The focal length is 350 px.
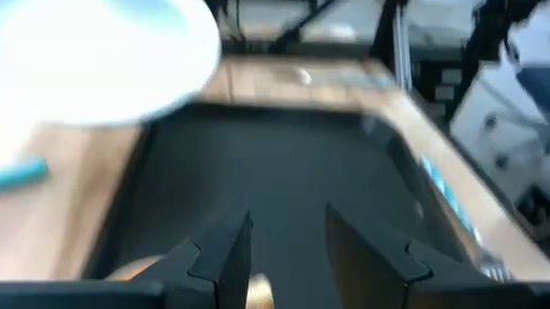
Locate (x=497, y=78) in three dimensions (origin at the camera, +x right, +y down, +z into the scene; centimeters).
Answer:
(184.1, -63.3, 296.6)

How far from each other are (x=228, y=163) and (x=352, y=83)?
34.8 cm

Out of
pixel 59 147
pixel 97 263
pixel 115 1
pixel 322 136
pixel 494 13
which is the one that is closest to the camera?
pixel 97 263

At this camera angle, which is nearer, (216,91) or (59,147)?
(59,147)

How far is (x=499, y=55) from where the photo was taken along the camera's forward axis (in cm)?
77.2

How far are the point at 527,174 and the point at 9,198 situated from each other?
94.19 inches

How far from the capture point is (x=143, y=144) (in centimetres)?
46.1

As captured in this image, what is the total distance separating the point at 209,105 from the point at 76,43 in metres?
0.23

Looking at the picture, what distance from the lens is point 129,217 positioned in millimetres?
362

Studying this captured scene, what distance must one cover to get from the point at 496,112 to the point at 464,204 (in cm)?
248.4

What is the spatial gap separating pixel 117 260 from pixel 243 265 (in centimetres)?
27.8

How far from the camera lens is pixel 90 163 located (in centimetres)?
43.1

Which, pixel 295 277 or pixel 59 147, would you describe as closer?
pixel 295 277

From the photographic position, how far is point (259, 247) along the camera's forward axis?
1.204 feet

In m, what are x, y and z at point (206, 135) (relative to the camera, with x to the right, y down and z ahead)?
(-0.099, -0.028, 0.505)

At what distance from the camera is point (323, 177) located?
0.46m

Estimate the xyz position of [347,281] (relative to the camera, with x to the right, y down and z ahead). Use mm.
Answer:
(18, 31, 87)

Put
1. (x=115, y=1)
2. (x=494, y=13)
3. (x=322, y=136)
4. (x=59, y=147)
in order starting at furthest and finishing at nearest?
(x=494, y=13) > (x=322, y=136) > (x=59, y=147) > (x=115, y=1)

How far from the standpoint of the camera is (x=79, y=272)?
0.31m

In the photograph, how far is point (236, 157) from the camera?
1.563 feet

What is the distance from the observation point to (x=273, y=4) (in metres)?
0.92

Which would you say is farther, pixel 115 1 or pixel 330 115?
pixel 330 115

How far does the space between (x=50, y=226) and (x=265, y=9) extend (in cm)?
75.9
